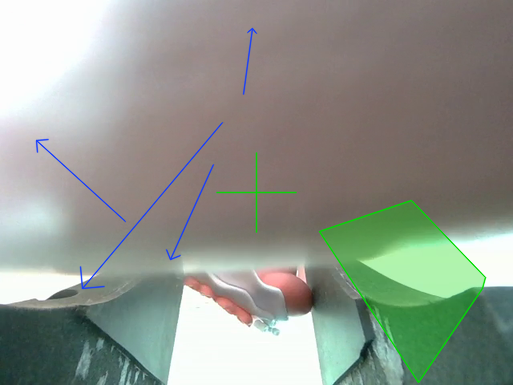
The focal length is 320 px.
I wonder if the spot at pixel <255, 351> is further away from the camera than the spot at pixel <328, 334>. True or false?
true
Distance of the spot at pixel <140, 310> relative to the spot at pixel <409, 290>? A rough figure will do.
Straight line: 0.07 metres.
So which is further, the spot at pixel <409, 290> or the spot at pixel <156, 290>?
The spot at pixel <156, 290>.
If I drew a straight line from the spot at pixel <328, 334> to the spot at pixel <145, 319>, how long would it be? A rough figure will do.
They're about 0.06 metres apart.
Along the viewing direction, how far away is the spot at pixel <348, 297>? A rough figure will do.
Somewhere near 0.07 metres.
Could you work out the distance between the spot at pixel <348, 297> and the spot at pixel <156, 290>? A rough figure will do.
It comes to 0.06 metres.
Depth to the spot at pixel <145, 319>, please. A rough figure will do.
Approximately 0.09 metres.
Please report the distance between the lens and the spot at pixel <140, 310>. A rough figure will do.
Somewhere near 0.09 metres.
